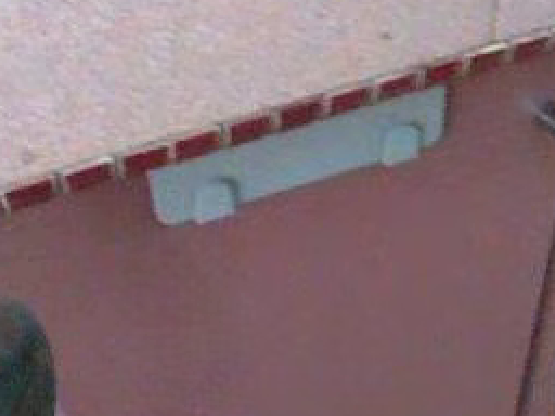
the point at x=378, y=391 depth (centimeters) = 55
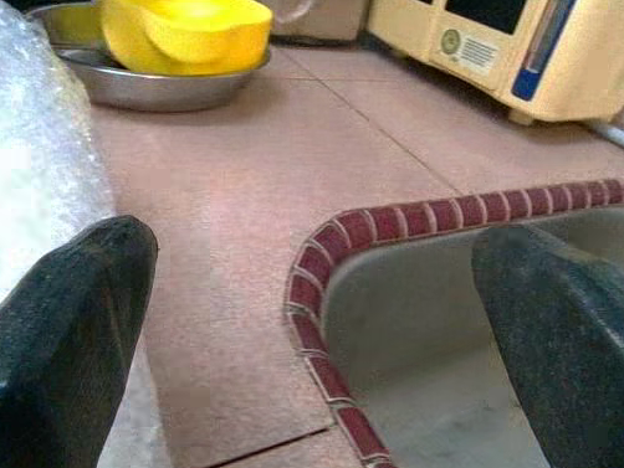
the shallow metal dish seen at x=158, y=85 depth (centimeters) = 27
